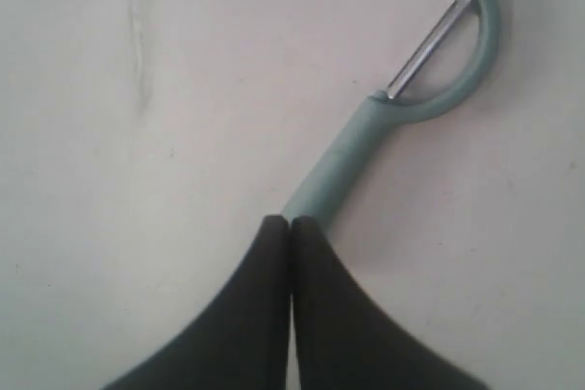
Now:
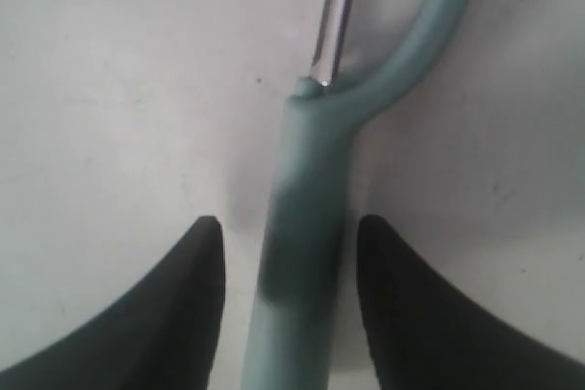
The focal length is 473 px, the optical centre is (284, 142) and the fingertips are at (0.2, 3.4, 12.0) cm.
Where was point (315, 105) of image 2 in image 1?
[382, 104]
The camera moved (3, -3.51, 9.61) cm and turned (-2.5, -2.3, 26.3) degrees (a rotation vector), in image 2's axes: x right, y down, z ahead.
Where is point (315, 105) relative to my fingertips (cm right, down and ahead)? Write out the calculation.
In image 1: (382, 104)
Lens distortion: small
Corrected for the turn = (382, 104) rotated by (2.5, 2.3, -26.3) degrees = (370, 39)
Parallax in y = 39 - 105 = -66 px
Pixels from centre = 39 - 142 = -103 px
Depth = (focal length * move down - pixels from centre * move ahead) / parallax = (473 * (-3.51) - (-103) * 9.61) / (-66) = (-1660.23 - (-989.83)) / (-66) = -670.4 / (-66) = 10.2 cm
Right of the camera = (x - centre x) * depth / focal length = (315 - 284) * 10.2 / 473 = 0.7 cm
Down from the camera = (y - centre y) * depth / focal length = (105 - 142) * 10.2 / 473 = -0.8 cm
Offset = (right, down, depth) - fingertips = (0.7, -0.8, 10.2) - (0.2, 3.4, 12.0) = (0.5, -4.2, -1.8) cm
Between the fingers? no
